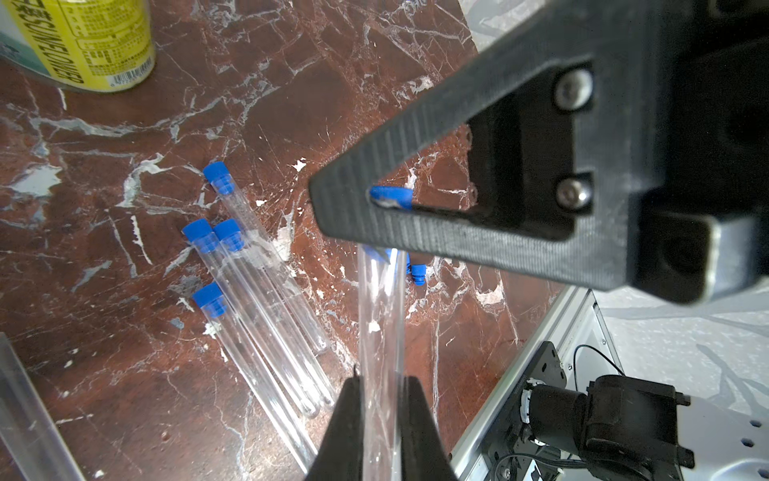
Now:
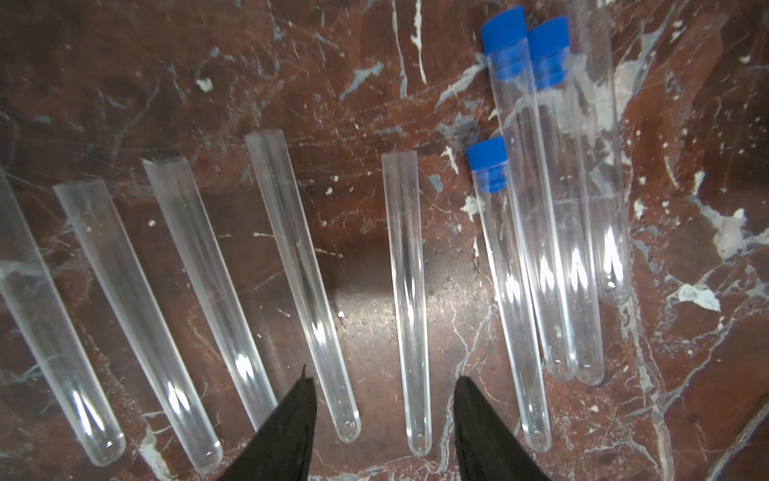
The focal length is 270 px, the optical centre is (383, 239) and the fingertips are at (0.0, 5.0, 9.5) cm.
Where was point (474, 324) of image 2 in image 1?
[241, 412]
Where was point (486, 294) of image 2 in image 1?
[243, 385]
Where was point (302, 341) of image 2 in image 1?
out of view
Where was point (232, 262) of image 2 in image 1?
out of view
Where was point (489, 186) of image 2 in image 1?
[214, 313]
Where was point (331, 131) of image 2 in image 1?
[64, 316]
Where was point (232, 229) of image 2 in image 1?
out of view
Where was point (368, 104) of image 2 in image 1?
[102, 288]
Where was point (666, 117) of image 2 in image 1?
[313, 247]
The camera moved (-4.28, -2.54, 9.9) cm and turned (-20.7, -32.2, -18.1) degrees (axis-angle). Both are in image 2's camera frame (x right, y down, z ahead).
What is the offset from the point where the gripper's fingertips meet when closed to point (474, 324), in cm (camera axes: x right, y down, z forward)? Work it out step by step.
Same point in image 1: (241, 412)
Lens distortion: small
With the camera's turn undone = (241, 412) rotated by (20.7, 32.2, 18.1) degrees = (388, 265)
Parallax in x = 388 - 474 = -86 px
Pixels from centre = 388 - 383 = 5 px
Depth = (focal length * move right - pixels from centre * move ahead) / parallax = (270 * (-4.28) - 5 * 9.9) / (-86) = (-1155.6 - 49.5) / (-86) = -1205.1 / (-86) = 14.0 cm
Right of the camera ~ 4.8 cm
Down from the camera ~ 4.2 cm
From the fingertips = (right, down, depth) - fingertips = (4.8, 4.2, 14.0) - (0.0, 5.0, 9.5) = (4.8, -0.8, 4.5) cm
Between the fingers? no
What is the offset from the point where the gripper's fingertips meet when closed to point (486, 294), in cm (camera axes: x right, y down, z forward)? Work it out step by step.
Same point in image 1: (243, 385)
Lens distortion: small
With the camera's turn undone = (243, 385) rotated by (20.7, 32.2, 18.1) degrees = (393, 247)
Parallax in x = 393 - 486 = -93 px
Pixels from centre = 393 - 383 = 10 px
Depth = (focal length * move right - pixels from centre * move ahead) / parallax = (270 * (-4.28) - 10 * 9.9) / (-93) = (-1155.6 - 99) / (-93) = -1254.6 / (-93) = 13.5 cm
Right of the camera ~ 5.2 cm
Down from the camera ~ 2.6 cm
From the fingertips = (right, down, depth) - fingertips = (5.2, 2.6, 13.5) - (0.0, 5.0, 9.5) = (5.2, -2.4, 4.0) cm
Between the fingers? no
